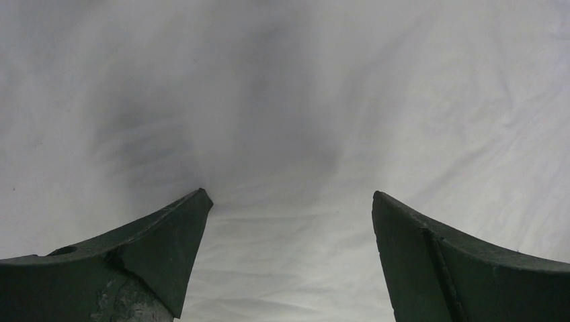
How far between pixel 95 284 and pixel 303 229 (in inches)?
5.07

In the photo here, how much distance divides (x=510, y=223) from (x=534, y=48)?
146 mm

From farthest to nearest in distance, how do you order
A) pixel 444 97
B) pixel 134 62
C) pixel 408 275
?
pixel 444 97 > pixel 134 62 > pixel 408 275

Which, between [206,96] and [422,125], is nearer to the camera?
[206,96]

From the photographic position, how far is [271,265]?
0.183 metres

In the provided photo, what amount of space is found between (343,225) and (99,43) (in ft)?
0.531

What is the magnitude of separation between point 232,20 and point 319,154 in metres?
0.083

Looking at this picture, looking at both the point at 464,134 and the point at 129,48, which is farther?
the point at 464,134

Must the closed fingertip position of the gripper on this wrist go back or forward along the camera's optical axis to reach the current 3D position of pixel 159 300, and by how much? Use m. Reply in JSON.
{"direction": "back", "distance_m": 0.052}

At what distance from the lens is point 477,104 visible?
0.196 m

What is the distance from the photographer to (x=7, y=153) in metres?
0.120

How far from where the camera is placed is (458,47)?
17.6cm

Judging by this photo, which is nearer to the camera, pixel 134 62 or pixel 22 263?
pixel 22 263

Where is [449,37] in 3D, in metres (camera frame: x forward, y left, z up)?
(0.172, -0.095, 0.075)

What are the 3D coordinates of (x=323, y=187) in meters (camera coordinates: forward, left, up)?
(0.176, -0.020, -0.014)

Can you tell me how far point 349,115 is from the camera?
166mm

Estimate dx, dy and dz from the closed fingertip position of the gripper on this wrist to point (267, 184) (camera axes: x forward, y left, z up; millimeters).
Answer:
(14, 12, 6)

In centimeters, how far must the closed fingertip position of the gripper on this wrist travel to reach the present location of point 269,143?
3.1

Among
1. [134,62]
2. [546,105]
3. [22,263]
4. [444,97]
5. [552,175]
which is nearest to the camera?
[22,263]

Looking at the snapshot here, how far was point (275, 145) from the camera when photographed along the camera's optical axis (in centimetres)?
15.8

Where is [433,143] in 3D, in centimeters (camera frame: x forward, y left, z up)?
(19.4, -9.6, 1.4)

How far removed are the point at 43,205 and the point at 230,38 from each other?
0.114 m

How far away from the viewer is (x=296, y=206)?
17.5cm

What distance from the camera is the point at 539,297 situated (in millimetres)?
50

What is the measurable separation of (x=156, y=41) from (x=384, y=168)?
14.5cm

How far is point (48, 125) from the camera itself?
12.1 centimetres

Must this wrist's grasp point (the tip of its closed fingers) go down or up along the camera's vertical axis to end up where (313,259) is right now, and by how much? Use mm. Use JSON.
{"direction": "down", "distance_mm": 46}
